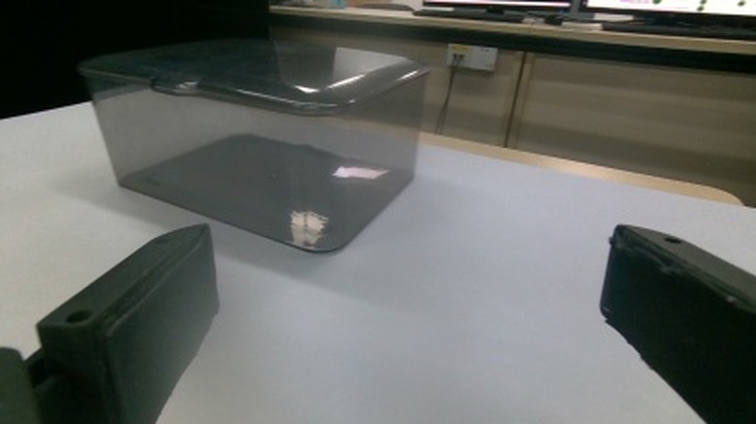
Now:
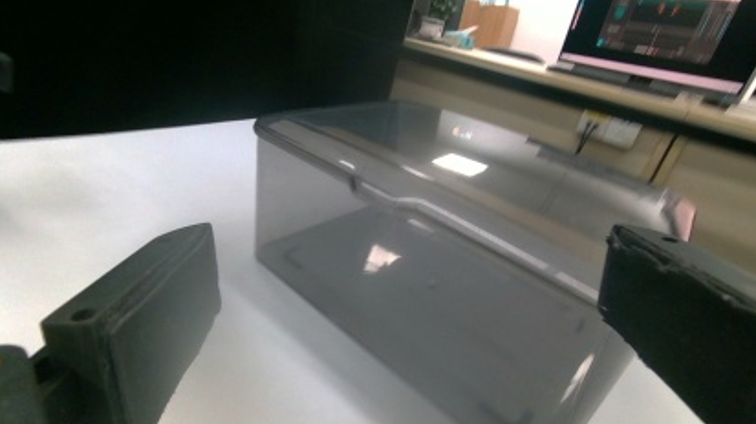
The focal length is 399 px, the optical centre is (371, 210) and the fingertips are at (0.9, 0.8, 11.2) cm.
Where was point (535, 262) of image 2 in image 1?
[285, 100]
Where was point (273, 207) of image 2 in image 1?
[123, 144]
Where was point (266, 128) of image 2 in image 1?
[86, 66]
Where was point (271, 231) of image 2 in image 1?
[131, 164]
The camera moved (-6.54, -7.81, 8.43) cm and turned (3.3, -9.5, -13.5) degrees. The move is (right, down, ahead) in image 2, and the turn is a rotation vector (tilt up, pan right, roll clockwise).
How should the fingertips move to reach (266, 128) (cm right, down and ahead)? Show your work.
In image 1: (86, 66)
Lens distortion: small
Without the rotation = (86, 66) rotated by (-3.3, 9.5, 13.5) degrees = (213, 54)
Disparity in y = 54 - 128 = -74 px
Pixels from centre = 54 - 210 = -156 px
Depth = (focal length * move down - pixels from centre * move ahead) / disparity = (399 * (-7.81) - (-156) * 8.43) / (-74) = (-3116.19 - (-1315.08)) / (-74) = -1801.11 / (-74) = 24.3 cm
Right of the camera = (x - centre x) * depth / focal length = (266 - 371) * 24.3 / 399 = -6.4 cm
Down from the camera = (y - centre y) * depth / focal length = (128 - 210) * 24.3 / 399 = -5.0 cm
Offset = (right, down, depth) - fingertips = (-6.4, -5.0, 24.3) - (0.9, 0.8, 11.2) = (-7.3, -5.8, 13.1) cm
Between the fingers? no
